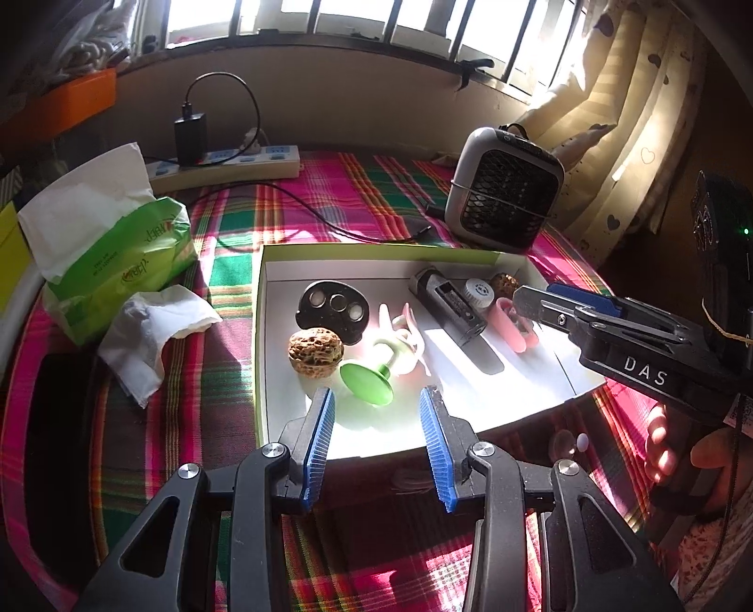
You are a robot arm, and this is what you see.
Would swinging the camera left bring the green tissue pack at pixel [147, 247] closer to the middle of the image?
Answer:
yes
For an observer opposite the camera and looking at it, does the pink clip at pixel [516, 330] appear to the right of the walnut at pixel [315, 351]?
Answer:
no
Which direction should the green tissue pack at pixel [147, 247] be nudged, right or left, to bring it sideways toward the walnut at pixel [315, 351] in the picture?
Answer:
right
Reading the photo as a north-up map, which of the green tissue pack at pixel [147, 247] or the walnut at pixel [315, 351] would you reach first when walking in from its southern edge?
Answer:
the walnut
